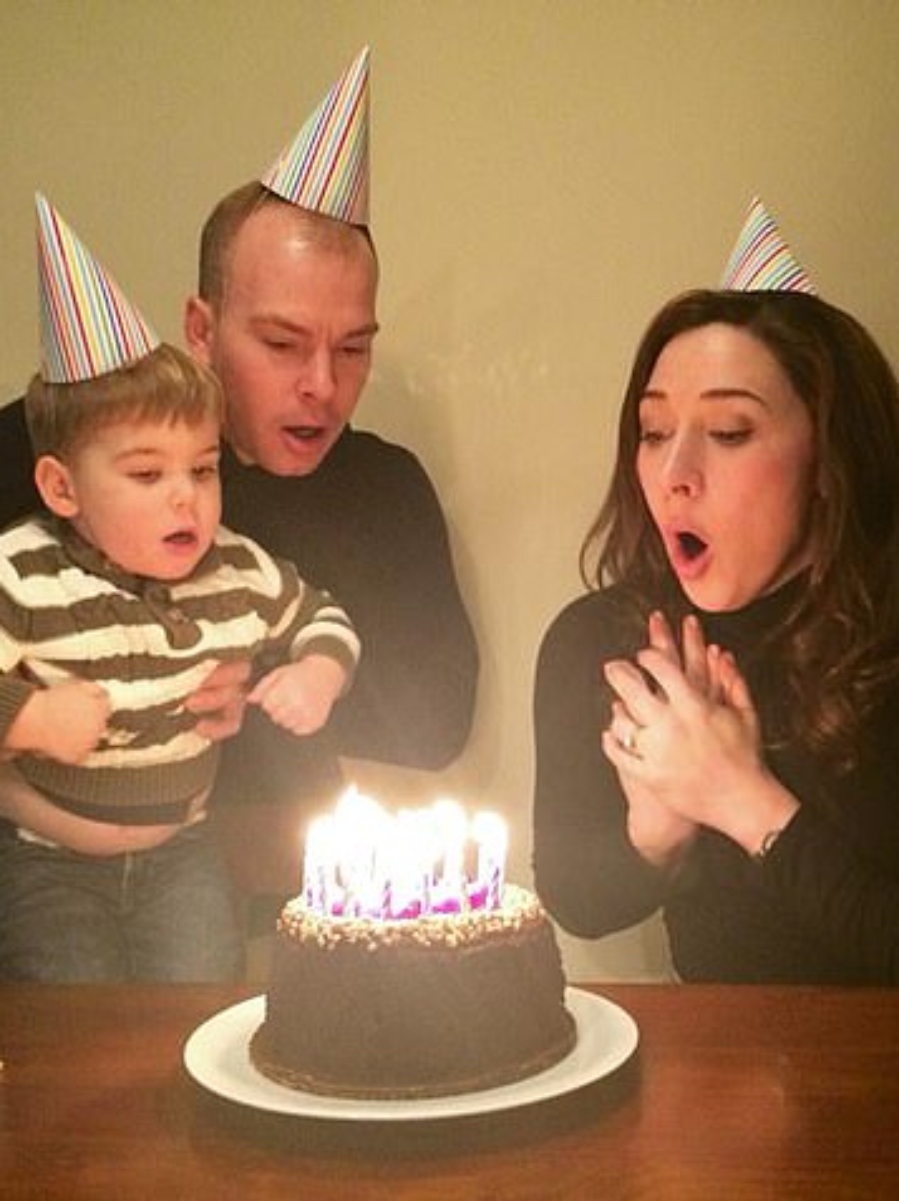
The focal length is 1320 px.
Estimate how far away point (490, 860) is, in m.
0.931
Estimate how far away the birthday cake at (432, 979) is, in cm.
87.0
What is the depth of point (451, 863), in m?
0.928
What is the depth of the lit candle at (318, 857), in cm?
93.3
